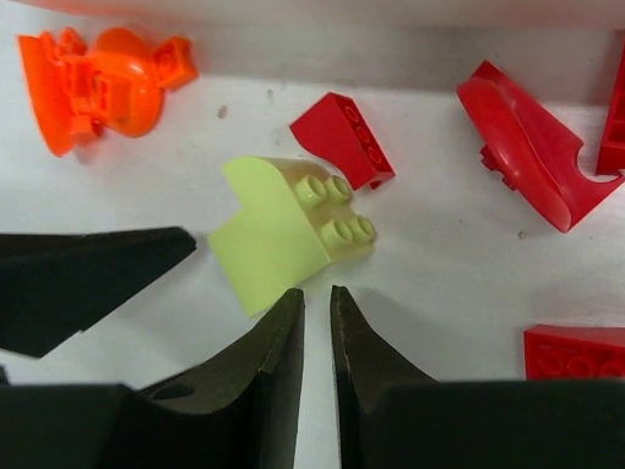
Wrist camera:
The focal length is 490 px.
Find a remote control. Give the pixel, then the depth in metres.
The camera can't see the remote control from here.
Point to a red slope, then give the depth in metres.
(343,140), 0.153 m
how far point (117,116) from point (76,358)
The distance is about 0.143 m.
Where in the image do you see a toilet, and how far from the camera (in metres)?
The camera can't see the toilet from here.
